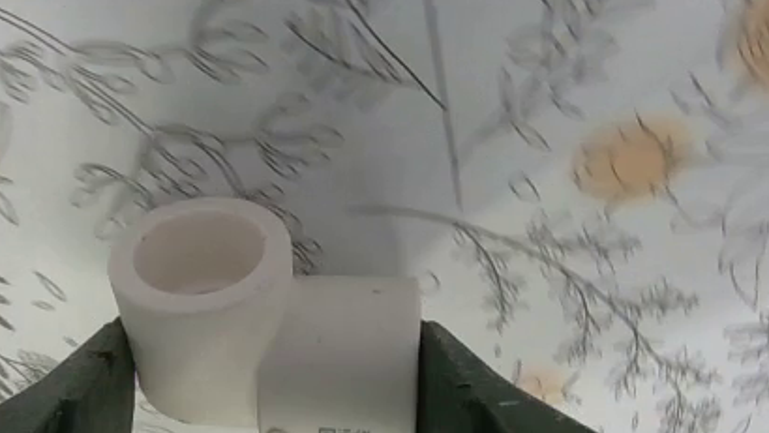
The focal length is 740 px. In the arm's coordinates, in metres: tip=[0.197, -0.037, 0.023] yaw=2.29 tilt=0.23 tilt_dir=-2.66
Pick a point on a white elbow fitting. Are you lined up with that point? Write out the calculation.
White elbow fitting: pixel (244, 343)
Going straight down, the gripper lands at: (276, 344)
Gap right in the picture ≈ -0.007 m
Gap up in the picture ≈ 0.017 m
Picture right, in the arm's axes = (cos(yaw), sin(yaw)) = (cos(2.29), sin(2.29)) = (-0.659, 0.752)
Picture up, in the arm's axes = (-sin(yaw), cos(yaw)) = (-0.752, -0.659)
Move = gap right × picture right + gap up × picture up = -0.007 × (-0.659, 0.752) + 0.017 × (-0.752, -0.659) = (-0.008, -0.016) m
New position = tip + move = (0.197, -0.037) + (-0.008, -0.016) = (0.189, -0.053) m
Distance to move = √((-0.008)² + (-0.016)²) = 0.018 m
Lined up (within 0.02 m)? 0.018 < 0.02, so yes
